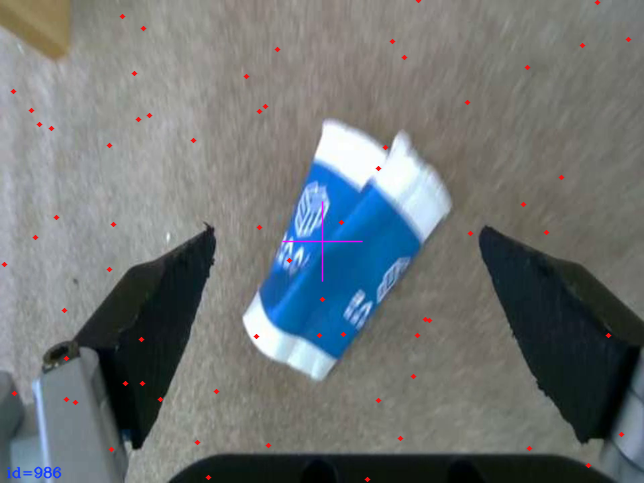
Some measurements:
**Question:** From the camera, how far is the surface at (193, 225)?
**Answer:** 9.5 inches

